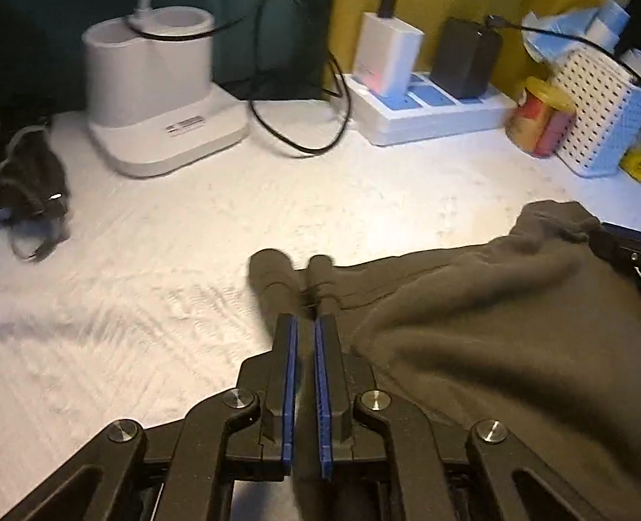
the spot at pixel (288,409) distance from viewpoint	76 mm
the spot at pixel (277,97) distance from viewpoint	274 mm
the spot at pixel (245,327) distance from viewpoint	155 mm
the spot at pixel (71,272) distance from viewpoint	148 mm
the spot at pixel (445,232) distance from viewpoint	214 mm
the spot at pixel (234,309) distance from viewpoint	159 mm
